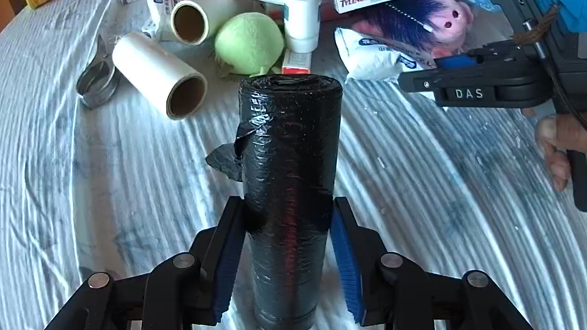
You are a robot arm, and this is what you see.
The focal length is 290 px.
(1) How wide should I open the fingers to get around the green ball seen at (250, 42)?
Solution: Best guess: 5.9cm.
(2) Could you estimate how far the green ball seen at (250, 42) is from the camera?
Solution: Its depth is about 25.5cm.
